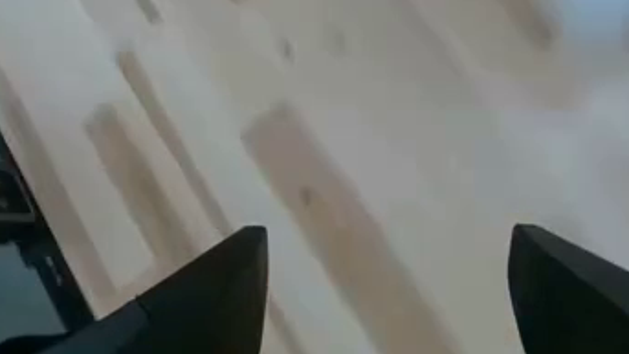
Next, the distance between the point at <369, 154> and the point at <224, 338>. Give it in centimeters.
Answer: 28.2 centimeters.
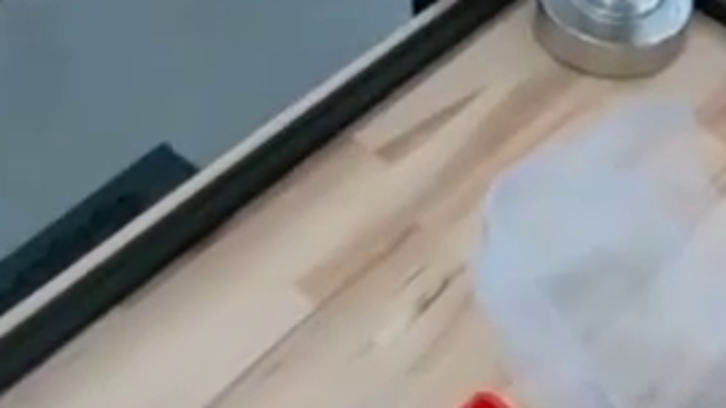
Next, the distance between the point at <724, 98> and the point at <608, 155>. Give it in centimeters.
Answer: 11.6 centimeters.
